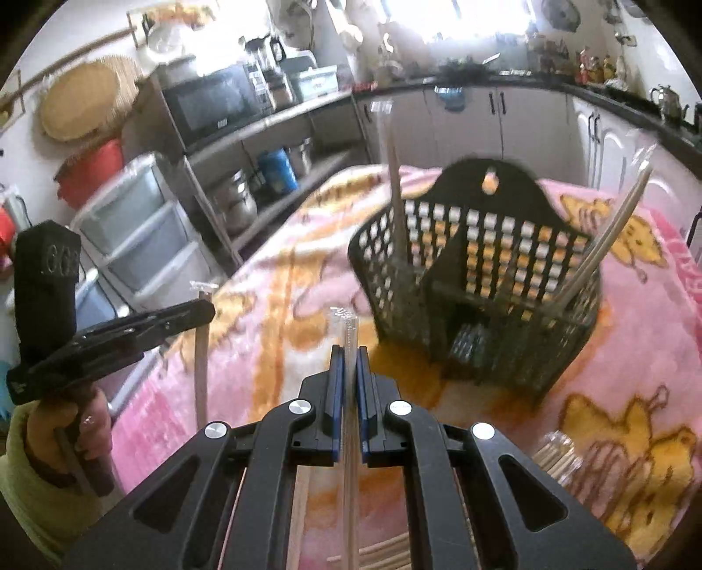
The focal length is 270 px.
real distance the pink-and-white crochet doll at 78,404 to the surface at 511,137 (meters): pink-and-white crochet doll not found
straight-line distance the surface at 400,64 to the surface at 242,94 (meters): 1.226
